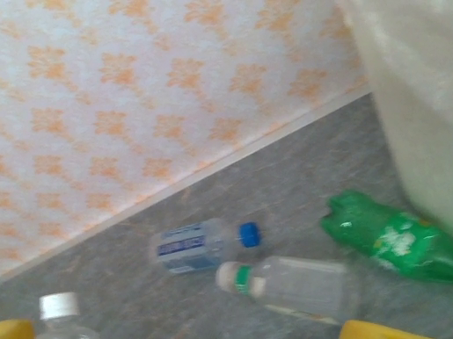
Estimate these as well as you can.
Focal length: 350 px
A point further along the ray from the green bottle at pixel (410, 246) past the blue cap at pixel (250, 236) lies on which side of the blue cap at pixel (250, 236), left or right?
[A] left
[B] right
[A]
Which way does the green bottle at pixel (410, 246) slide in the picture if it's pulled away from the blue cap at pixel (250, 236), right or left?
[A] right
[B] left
[A]
